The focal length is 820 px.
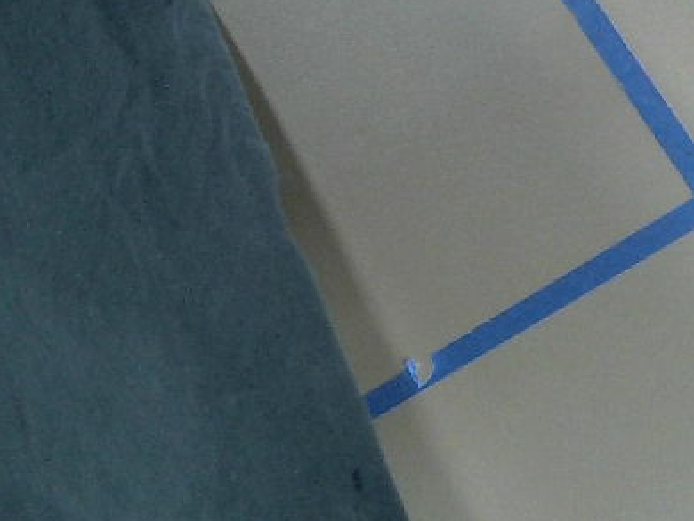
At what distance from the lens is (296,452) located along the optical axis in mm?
280

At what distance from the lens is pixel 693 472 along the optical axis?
29.7 cm

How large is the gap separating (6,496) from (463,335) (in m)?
0.185

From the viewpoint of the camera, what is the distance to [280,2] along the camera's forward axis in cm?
32.7

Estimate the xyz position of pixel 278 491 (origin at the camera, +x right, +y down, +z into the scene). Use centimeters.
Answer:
(-2.3, 7.7, 28.1)

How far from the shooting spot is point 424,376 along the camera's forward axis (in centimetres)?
31.9

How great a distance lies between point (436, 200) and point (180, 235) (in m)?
0.098

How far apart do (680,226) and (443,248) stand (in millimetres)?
86

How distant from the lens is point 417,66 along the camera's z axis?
31.5 centimetres

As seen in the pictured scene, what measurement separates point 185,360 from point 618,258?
16.2cm

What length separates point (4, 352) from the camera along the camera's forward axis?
32.6 centimetres

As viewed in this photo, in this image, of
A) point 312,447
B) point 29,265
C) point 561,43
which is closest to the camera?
point 312,447

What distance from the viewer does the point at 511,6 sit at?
0.306 m

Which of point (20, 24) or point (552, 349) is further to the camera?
point (20, 24)

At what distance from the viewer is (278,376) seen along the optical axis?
288mm

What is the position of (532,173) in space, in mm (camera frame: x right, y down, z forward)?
(70, -33, 307)

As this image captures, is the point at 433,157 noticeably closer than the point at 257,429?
No

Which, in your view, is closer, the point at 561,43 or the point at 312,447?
the point at 312,447

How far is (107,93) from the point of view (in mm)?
320

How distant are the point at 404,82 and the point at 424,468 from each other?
5.86 inches

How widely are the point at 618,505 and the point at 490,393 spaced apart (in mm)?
59

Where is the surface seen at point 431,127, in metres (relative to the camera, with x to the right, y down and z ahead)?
(0.033, -0.052, 0.315)

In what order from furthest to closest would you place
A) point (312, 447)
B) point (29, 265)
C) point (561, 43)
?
point (29, 265) → point (561, 43) → point (312, 447)
